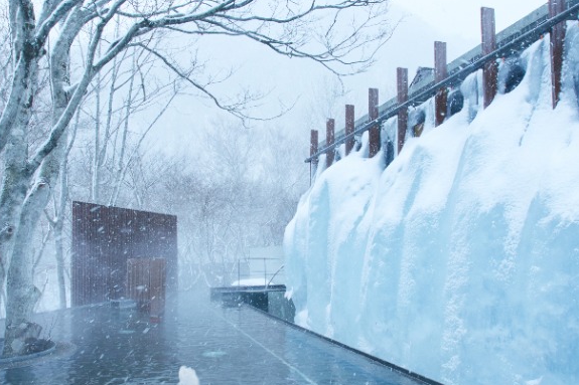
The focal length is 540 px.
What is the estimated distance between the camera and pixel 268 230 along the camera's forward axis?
4119 cm

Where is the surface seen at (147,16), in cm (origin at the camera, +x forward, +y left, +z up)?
(877, 230, 283)

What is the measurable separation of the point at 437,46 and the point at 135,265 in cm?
966

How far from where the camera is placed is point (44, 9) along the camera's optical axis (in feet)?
27.0

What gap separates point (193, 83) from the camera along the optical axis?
10.3m

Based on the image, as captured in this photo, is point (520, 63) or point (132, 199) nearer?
point (520, 63)

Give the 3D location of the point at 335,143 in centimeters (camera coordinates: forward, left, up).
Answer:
(1580, -131, 140)

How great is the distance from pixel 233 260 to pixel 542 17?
3506 centimetres

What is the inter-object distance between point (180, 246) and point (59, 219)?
26955 millimetres

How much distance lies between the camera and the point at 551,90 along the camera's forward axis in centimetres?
722

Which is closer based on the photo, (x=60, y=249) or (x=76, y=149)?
(x=60, y=249)

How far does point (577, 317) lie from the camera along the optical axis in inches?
211

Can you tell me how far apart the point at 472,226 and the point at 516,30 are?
3.62 m

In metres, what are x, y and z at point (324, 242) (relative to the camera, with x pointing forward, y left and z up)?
(13.75, -0.87, -1.29)

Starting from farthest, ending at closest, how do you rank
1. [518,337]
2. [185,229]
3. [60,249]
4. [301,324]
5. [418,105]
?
[185,229]
[60,249]
[301,324]
[418,105]
[518,337]

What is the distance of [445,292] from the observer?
7.47 metres

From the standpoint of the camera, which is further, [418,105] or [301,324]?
[301,324]

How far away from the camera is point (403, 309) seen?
877 centimetres

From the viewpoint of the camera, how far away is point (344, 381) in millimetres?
7023

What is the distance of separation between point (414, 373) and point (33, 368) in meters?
5.54

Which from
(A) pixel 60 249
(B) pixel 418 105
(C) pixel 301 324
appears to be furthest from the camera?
(A) pixel 60 249

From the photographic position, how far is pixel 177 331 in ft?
38.0

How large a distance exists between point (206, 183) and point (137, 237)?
19.0 meters
